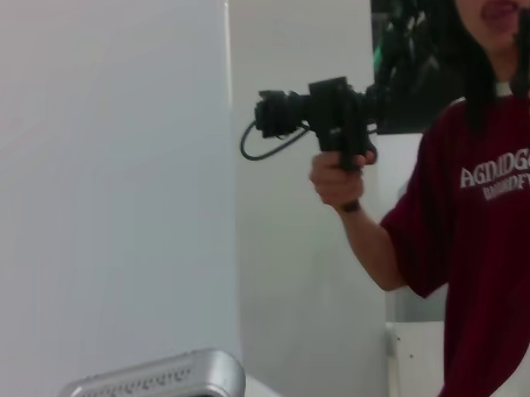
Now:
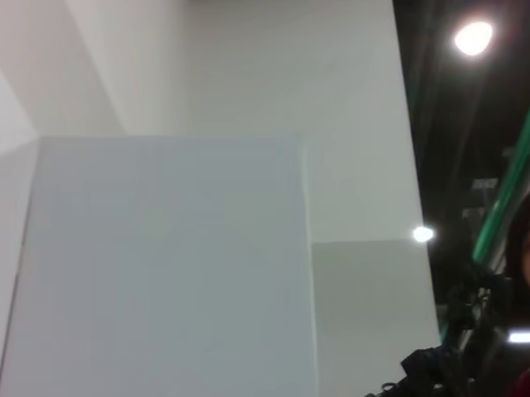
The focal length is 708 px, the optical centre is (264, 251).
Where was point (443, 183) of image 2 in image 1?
out of view
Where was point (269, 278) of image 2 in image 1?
[175, 11]
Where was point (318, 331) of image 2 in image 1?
[245, 54]
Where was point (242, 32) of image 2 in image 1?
out of view
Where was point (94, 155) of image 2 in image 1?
out of view
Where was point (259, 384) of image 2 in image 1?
[165, 136]
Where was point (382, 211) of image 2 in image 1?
out of view
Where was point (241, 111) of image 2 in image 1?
out of view
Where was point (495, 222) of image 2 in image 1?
out of view
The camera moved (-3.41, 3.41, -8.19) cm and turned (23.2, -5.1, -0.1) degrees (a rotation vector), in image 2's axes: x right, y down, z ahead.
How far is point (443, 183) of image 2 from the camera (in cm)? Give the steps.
In image 1: out of view, so can't triangulate
Depth ≈ 568.2 cm
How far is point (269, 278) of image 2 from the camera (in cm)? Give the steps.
In image 1: (175, 11)
Lens distortion: small
Corrected for the turn = (175, 11) rotated by (-23.2, 5.1, 0.1) degrees = (242, 307)
Disparity in y = 307 − 278 = 29 px
Pixels from centre = 307 − 251 = 56 px
Depth = (focal length × move down − pixels from centre × move ahead) ÷ disparity = (708 × 3.41 − 56 × (-8.19)) ÷ 29 = (2414.28 − (-458.64)) ÷ 29 = 2872.92 ÷ 29 = 99.1 cm
